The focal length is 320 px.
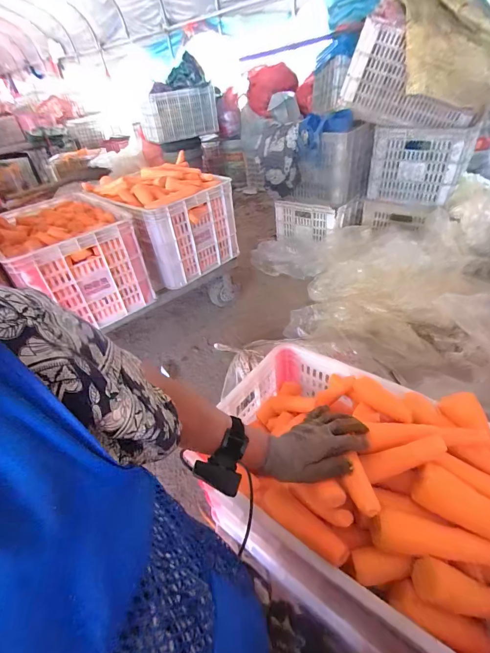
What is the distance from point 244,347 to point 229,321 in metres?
0.20

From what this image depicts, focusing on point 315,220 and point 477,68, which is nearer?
point 477,68

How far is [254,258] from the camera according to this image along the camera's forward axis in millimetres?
1597

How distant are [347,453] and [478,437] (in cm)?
21.0

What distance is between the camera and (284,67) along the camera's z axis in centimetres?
202.1

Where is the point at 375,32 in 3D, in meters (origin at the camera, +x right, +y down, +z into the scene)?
(0.426, -0.959, 1.059)

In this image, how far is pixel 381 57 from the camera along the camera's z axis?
110.5 cm

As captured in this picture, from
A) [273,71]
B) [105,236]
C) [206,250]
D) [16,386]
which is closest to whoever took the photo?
[16,386]

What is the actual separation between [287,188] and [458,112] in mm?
653

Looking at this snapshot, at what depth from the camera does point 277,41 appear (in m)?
2.17

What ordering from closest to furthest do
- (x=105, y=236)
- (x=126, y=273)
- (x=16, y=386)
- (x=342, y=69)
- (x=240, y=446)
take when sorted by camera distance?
(x=16, y=386)
(x=240, y=446)
(x=105, y=236)
(x=126, y=273)
(x=342, y=69)

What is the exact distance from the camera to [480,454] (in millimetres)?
481

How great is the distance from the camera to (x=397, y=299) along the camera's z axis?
1.19 metres

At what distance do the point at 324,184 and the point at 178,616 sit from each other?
4.719 ft

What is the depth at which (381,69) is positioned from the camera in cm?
112.9

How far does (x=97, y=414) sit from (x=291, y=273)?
4.700ft

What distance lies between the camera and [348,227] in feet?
4.50

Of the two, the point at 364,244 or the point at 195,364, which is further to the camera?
the point at 364,244

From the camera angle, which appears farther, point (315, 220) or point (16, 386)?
point (315, 220)

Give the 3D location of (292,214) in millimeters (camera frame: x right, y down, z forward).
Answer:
(221, -521, 1508)

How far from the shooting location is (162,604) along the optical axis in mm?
210

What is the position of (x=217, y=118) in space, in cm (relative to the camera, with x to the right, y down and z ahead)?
(-20.7, -159.1, 247.8)

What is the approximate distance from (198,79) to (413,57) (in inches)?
59.82
